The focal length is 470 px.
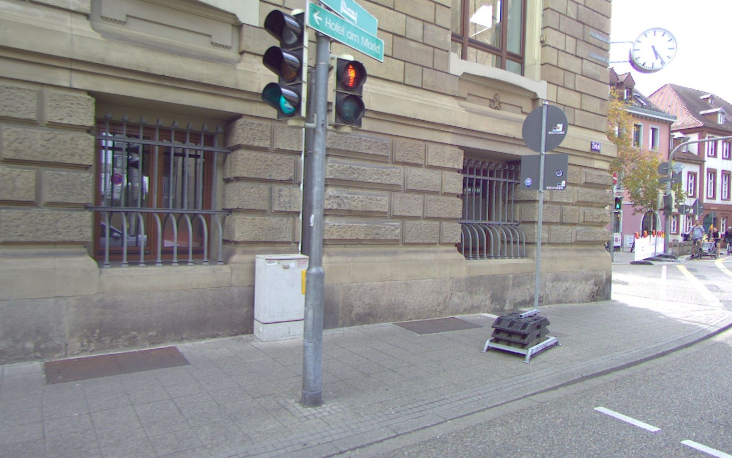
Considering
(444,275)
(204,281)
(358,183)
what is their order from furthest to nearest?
(444,275) → (358,183) → (204,281)

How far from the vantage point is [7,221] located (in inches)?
177

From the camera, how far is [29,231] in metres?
4.59

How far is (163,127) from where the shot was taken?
601 cm

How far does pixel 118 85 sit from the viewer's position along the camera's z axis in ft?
16.6

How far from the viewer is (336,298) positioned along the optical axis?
21.3 ft

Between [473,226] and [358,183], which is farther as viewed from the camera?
[473,226]

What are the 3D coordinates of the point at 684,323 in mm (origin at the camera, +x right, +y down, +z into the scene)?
(5143, 1474, 7900)

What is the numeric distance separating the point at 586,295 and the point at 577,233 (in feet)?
4.16

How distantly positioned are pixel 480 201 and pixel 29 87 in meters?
7.94

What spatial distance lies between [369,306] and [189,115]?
11.4 ft

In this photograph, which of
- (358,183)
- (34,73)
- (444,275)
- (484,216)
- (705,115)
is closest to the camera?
(34,73)

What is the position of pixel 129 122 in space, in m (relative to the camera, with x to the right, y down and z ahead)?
(-2.96, -1.28, 5.80)

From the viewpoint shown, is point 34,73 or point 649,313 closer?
point 34,73

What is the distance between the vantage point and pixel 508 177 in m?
9.27

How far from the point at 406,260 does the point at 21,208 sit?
4823 millimetres

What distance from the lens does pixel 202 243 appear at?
5886 millimetres

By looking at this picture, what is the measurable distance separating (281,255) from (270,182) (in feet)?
3.27

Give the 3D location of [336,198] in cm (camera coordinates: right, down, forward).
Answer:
(-40, -39, 645)

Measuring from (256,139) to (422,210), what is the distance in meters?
2.82

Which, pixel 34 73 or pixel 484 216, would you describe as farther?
pixel 484 216

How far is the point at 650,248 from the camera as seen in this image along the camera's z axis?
23.2 meters

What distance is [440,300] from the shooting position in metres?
7.60
